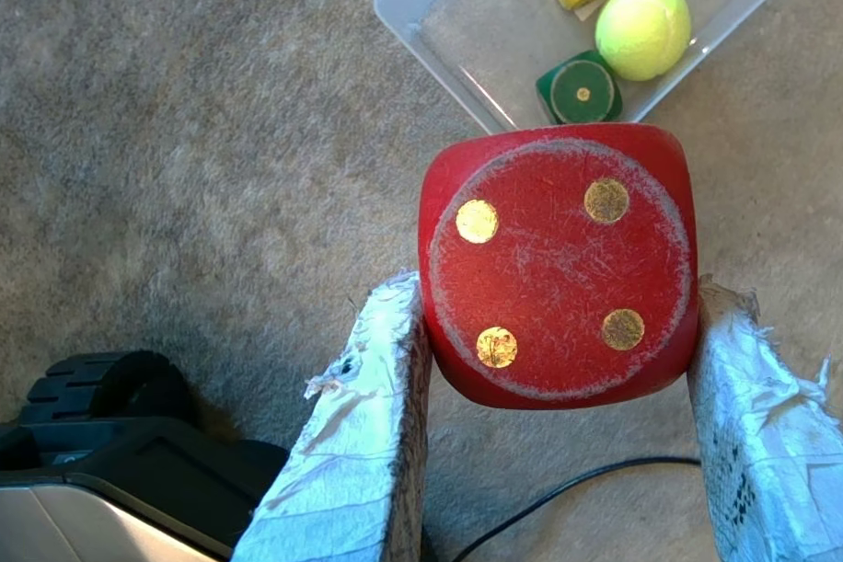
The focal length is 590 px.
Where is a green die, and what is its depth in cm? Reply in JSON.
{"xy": [576, 86], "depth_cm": 41.3}
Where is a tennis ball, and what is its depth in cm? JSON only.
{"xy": [641, 27], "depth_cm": 39.5}
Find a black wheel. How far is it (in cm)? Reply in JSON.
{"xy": [98, 385], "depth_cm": 42.7}
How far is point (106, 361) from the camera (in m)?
0.444
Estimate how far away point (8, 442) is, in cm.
35.0
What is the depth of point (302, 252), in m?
0.501
